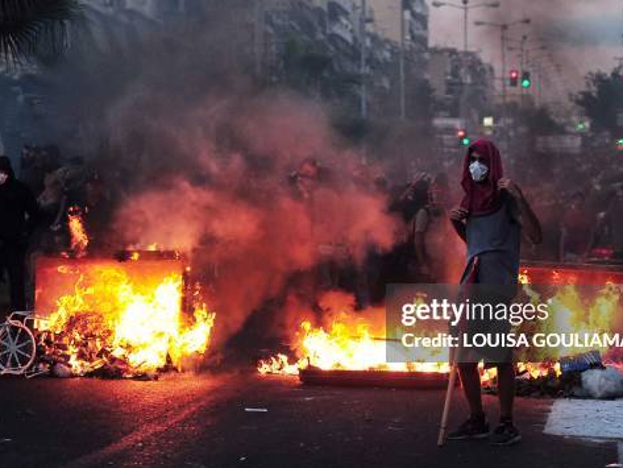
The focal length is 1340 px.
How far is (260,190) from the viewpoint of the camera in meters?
14.2

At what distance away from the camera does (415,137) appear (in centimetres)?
5927

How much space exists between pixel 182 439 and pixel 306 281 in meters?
6.92

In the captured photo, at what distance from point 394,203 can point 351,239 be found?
83 cm

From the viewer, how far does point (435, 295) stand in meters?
12.2

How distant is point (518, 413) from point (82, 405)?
2.80m

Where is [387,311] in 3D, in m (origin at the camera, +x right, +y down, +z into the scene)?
(0.70, 0.71, 12.27)

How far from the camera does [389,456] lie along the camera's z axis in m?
7.00

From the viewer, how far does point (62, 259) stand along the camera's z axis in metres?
10.3

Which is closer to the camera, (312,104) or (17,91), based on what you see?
(312,104)

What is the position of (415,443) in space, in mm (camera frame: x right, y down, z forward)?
(574, 1155, 7398)

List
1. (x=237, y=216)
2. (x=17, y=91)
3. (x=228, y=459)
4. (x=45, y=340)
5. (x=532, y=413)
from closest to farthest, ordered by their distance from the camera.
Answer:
(x=228, y=459) → (x=532, y=413) → (x=45, y=340) → (x=237, y=216) → (x=17, y=91)

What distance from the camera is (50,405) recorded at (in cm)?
866

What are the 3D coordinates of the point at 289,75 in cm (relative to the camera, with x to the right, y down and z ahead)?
(-78, -549, 4663)

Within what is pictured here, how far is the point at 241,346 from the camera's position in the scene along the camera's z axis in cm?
1226

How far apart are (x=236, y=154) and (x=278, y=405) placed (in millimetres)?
6826

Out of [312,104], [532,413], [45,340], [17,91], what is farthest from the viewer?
[17,91]

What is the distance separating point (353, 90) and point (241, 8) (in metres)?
43.3

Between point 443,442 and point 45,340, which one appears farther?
point 45,340

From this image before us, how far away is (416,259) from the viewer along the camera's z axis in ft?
40.8

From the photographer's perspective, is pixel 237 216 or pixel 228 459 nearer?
pixel 228 459

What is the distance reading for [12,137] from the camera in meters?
32.0

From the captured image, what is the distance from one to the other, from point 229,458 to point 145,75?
14.9 meters
